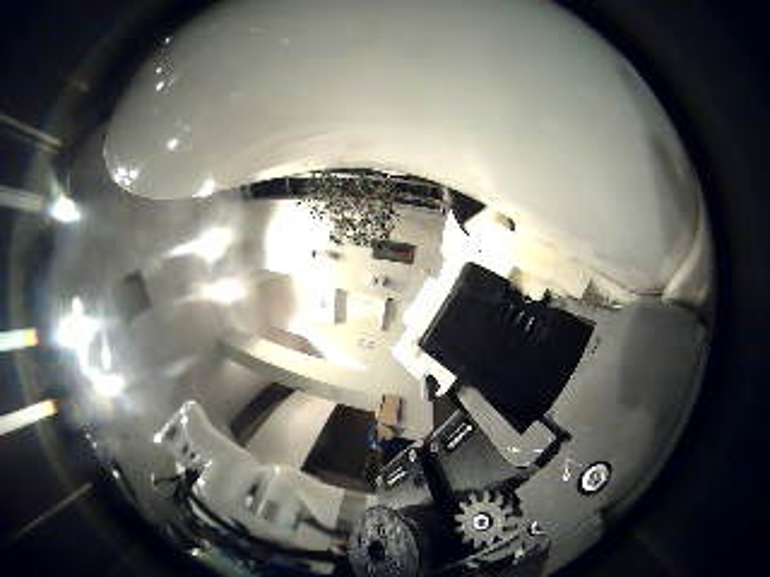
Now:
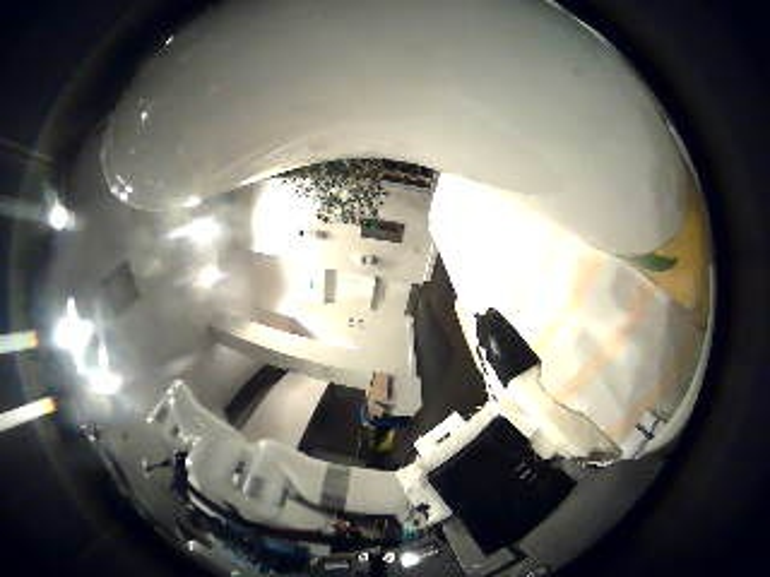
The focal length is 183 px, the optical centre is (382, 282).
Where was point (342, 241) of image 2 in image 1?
[354, 262]
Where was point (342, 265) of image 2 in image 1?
[353, 286]
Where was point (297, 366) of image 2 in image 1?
[304, 385]
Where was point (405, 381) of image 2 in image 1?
[416, 403]
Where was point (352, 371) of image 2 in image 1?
[360, 392]
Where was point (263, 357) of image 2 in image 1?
[271, 374]
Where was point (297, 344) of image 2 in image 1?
[305, 364]
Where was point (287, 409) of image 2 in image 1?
[292, 429]
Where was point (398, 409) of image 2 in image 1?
[408, 433]
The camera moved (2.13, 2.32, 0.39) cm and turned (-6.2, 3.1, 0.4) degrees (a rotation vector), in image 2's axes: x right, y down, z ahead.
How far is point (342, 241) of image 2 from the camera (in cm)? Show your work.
Match in image 1: (354, 262)
Lens distortion: small
With the camera's turn undone = (354, 262) rotated by (6.2, -3.1, -0.4) degrees = (343, 242)
Parallax in x = 343 - 342 = 1 px, too small to triangulate
Estimated depth ≈ 303.1 cm
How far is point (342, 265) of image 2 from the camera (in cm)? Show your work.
Match in image 1: (353, 286)
Lens distortion: small
With the camera's turn undone = (353, 286) rotated by (6.2, -3.1, -0.4) degrees = (343, 266)
Parallax in x = 343 - 342 = 1 px, too small to triangulate
Estimated depth ≈ 321.2 cm
